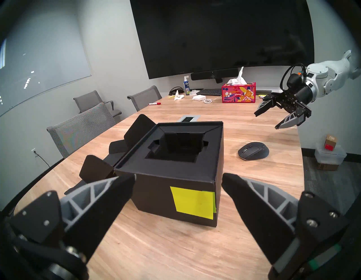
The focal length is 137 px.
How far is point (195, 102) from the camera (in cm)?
111.2
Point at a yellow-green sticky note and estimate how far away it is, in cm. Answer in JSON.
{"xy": [194, 204], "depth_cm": 24.9}
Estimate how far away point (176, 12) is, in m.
1.10
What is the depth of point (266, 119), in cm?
66.8
